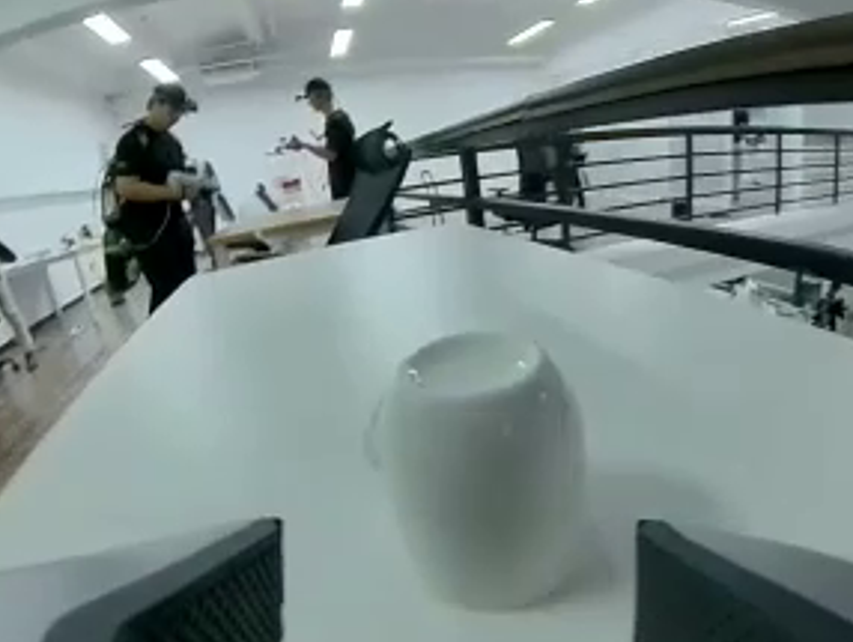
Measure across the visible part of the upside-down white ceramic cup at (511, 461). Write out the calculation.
Real span ≈ 6.5 cm
Edges: (394, 510), (581, 433)
Span in pixels = sqrt((581 - 394)^2 + (510 - 433)^2) = 202 px
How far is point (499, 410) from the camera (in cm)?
12.4
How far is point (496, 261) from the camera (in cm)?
64.6
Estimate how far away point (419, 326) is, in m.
0.436
